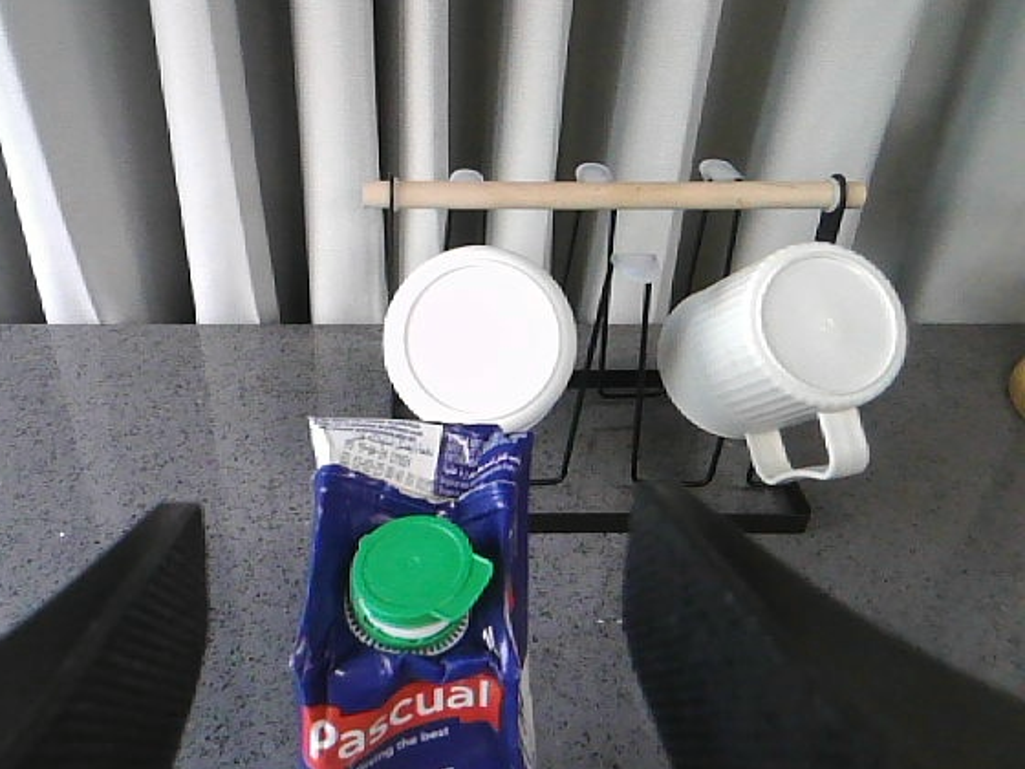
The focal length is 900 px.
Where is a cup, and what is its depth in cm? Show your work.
Position in the image: (791, 343)
Opposite edges: (698, 424), (904, 316)
Size in pixels = sqrt((904 - 698)^2 + (424 - 316)^2) = 233 px
Actual size: about 10.8 cm
Depth = focal length * actual size / size in pixels = 900 * 10.8 / 233 = 41.7 cm
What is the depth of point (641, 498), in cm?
10.9
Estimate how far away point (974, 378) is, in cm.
61.7
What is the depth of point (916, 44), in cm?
56.8
